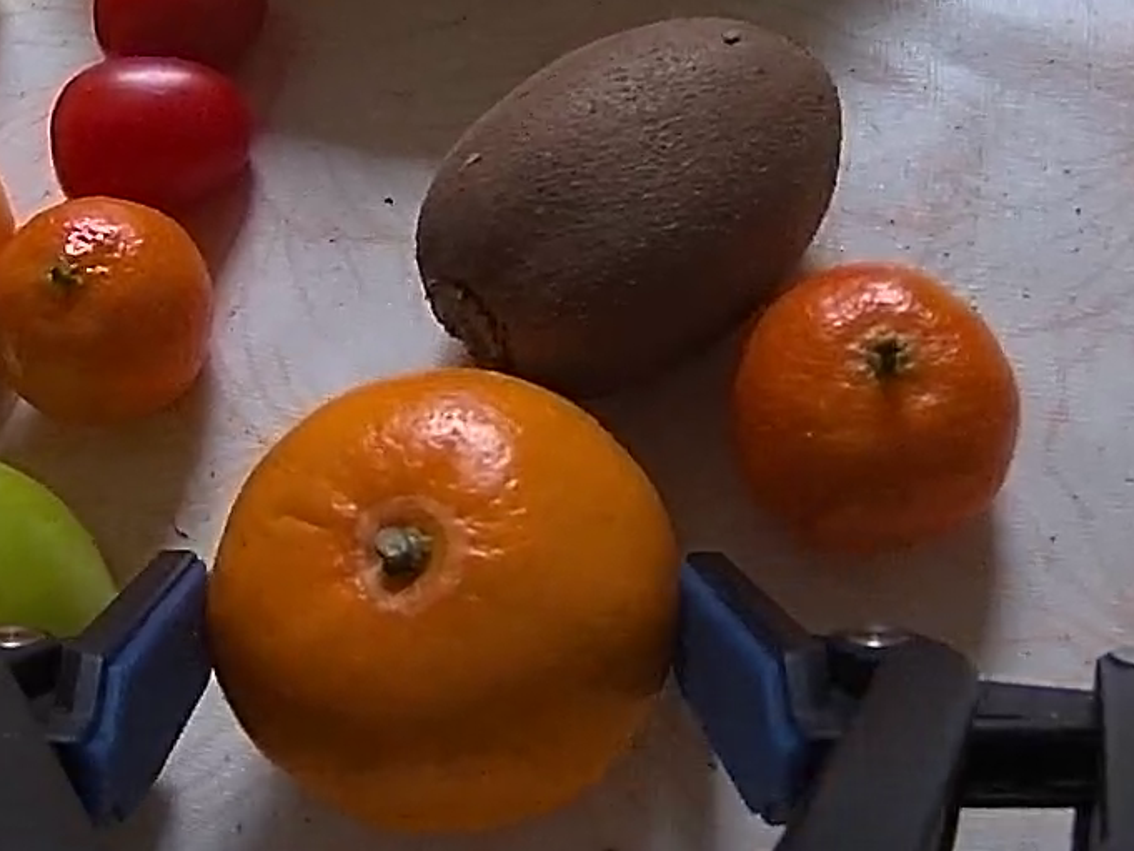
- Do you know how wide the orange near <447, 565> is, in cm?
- Approximately 4.9 centimetres.
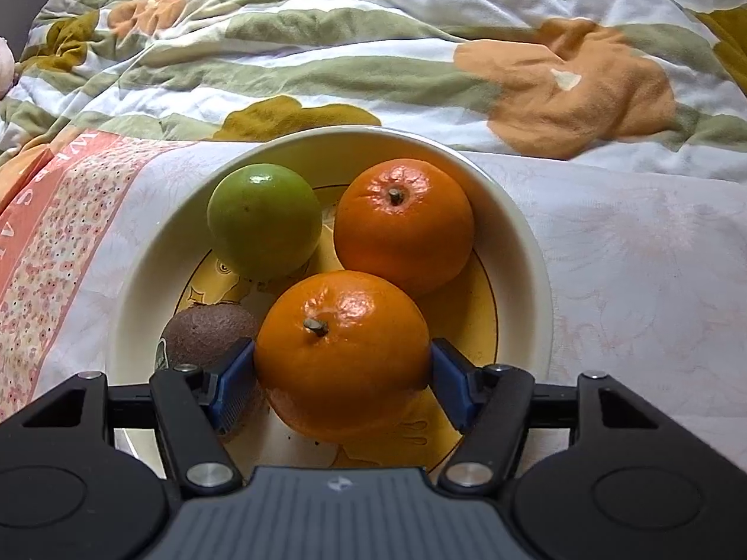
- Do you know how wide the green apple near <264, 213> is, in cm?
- Approximately 5.1 centimetres.
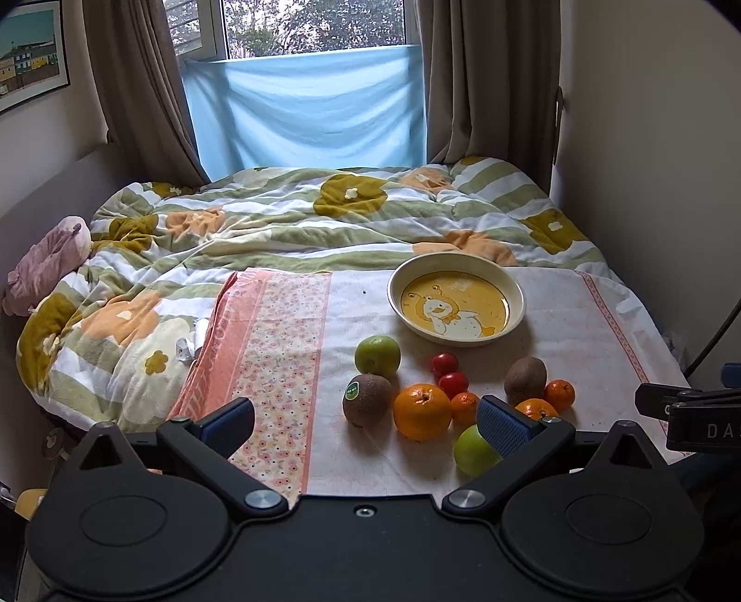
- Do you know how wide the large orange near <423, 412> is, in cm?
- Approximately 6.1 centimetres.
